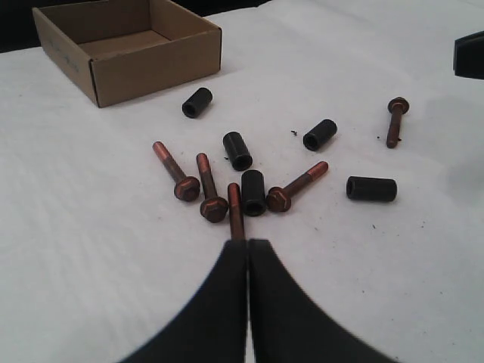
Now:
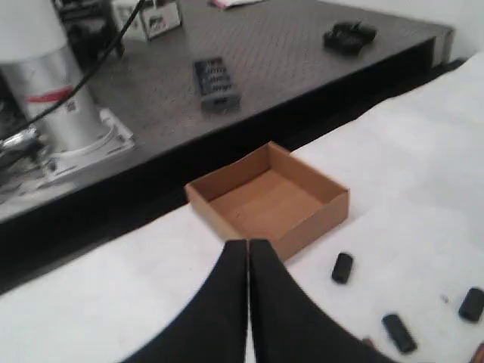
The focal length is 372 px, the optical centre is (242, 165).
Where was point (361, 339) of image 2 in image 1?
[197, 156]
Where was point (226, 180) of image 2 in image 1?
[91, 25]
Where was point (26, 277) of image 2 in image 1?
out of view
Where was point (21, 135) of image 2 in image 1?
out of view
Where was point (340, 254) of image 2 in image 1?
[200, 89]
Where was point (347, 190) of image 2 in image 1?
[218, 29]
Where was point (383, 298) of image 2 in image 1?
[233, 129]
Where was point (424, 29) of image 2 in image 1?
out of view
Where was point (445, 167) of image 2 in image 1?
[330, 46]
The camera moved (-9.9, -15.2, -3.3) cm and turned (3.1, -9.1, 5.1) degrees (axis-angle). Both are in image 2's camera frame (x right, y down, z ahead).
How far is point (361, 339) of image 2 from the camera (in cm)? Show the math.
Match in image 1: (197, 156)
Lens distortion: small
Without the rotation = (197, 156) rotated by (-3.1, 9.1, -5.1) degrees = (257, 178)
Disparity in y = 178 - 339 = -161 px
Pixels from centre = 178 - 165 = 13 px
Depth = (focal length * move down - pixels from centre * move ahead) / disparity = (372 * (-15.2) - 13 * (-3.3)) / (-161) = (-5654.4 - (-42.9)) / (-161) = -5611.5 / (-161) = 34.9 cm
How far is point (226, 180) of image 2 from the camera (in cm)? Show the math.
Match in image 1: (91, 25)
Lens distortion: small
Without the rotation = (91, 25) rotated by (-3.1, 9.1, -5.1) degrees = (148, 64)
Disparity in y = 64 - 180 = -116 px
Pixels from centre = 64 - 165 = -101 px
Depth = (focal length * move down - pixels from centre * move ahead) / disparity = (372 * (-15.2) - (-101) * (-3.3)) / (-116) = (-5654.4 - 333.3) / (-116) = -5987.7 / (-116) = 51.6 cm
